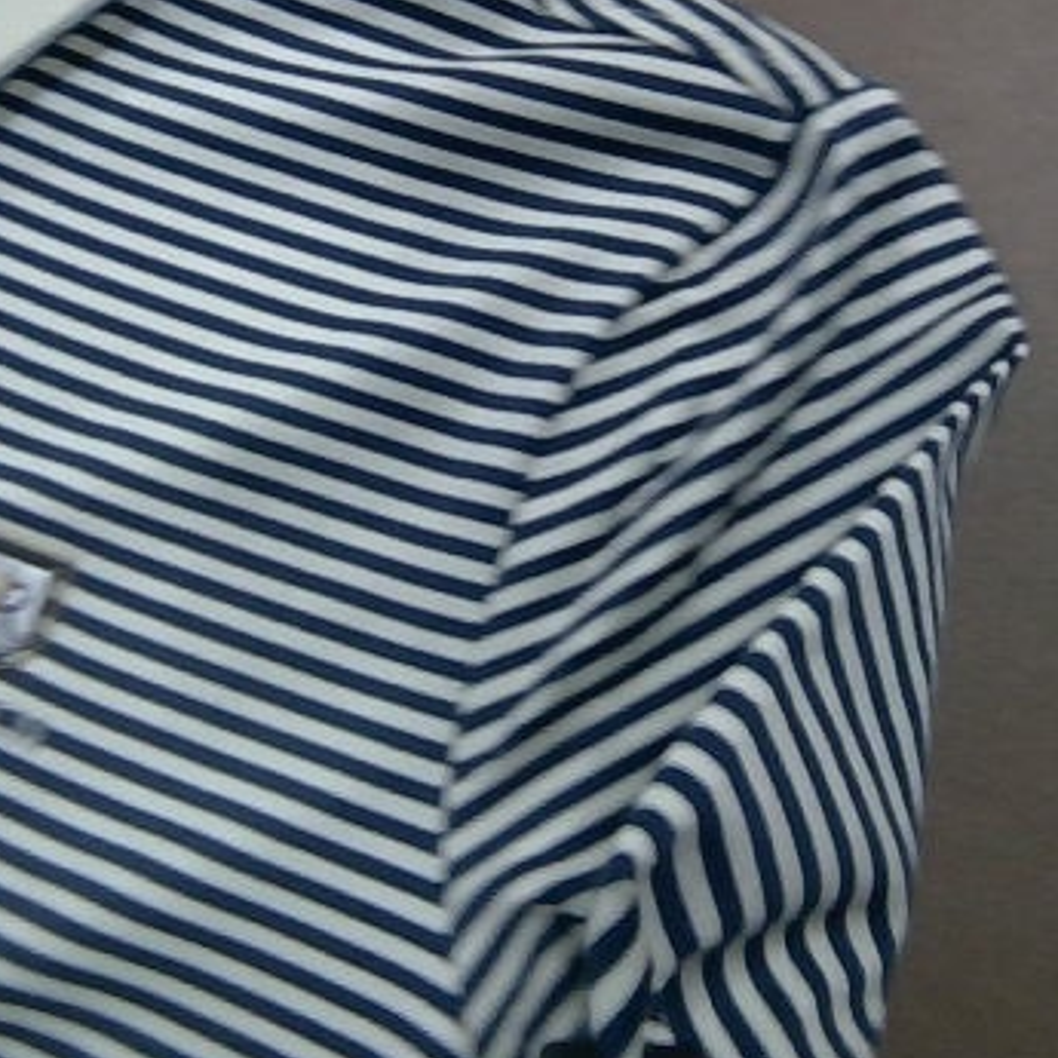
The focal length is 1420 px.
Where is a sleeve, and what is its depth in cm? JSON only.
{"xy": [691, 765], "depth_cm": 17.2}
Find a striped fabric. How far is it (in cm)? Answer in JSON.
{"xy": [467, 351], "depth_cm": 23.2}
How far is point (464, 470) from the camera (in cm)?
22.6
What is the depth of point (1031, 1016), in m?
0.196
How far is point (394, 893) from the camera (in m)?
0.207
